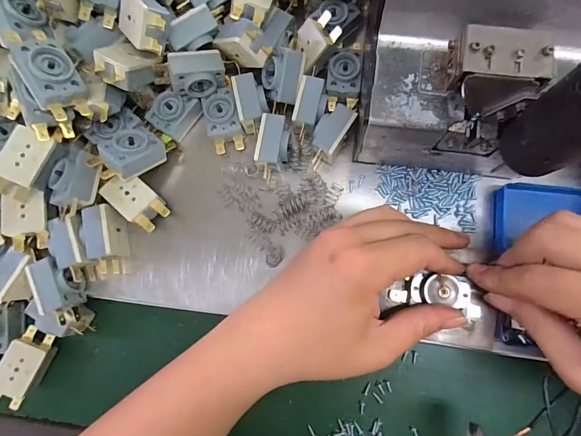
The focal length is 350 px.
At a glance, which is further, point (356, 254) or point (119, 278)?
point (119, 278)

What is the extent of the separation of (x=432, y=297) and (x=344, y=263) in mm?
67

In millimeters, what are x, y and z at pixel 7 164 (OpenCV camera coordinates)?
(-187, -35, 246)

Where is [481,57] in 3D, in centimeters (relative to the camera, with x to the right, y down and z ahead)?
(9.5, -8.0, 17.0)

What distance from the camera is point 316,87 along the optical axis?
262 mm

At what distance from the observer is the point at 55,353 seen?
0.292 m

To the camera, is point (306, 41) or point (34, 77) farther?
point (306, 41)

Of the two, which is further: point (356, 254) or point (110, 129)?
point (110, 129)

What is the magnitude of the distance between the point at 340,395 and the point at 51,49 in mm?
307

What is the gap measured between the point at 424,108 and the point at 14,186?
0.274 m

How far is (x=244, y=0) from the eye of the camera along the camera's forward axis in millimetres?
249

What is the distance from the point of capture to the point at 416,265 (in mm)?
187

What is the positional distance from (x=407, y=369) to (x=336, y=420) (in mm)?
66

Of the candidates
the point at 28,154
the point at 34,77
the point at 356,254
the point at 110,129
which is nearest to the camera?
the point at 356,254

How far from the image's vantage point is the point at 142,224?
0.857 feet

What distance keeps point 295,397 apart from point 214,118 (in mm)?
222

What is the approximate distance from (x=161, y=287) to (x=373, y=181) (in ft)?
0.593

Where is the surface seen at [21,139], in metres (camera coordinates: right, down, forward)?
(-0.181, -0.054, 0.251)

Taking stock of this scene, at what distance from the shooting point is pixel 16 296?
0.867ft

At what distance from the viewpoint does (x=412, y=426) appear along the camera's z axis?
260 millimetres

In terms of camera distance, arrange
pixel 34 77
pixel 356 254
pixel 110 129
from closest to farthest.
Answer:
pixel 356 254 → pixel 34 77 → pixel 110 129

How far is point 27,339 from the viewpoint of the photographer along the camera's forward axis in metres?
0.284

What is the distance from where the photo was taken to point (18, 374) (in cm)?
27.5
